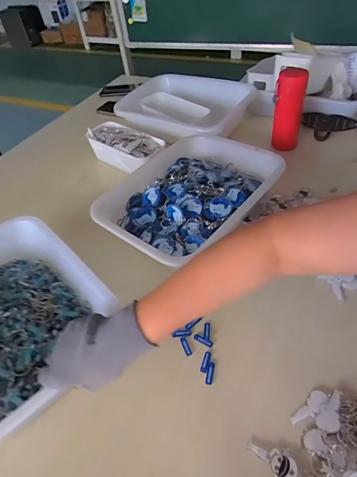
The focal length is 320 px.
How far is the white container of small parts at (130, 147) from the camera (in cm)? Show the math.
Edge pixels: (87, 128), (155, 154)
Real size ~ 17.8 cm
Size in pixels = sqrt((155 - 87)**2 + (154 - 128)**2) = 73 px
Depth = focal length * real size / size in pixels = 320 * 17.8 / 73 = 78.0 cm
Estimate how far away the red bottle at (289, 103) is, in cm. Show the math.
Edge pixels: (294, 67), (280, 150)
Real size ~ 19.3 cm
Size in pixels = sqrt((294 - 280)**2 + (150 - 67)**2) = 84 px
Depth = focal length * real size / size in pixels = 320 * 19.3 / 84 = 73.5 cm
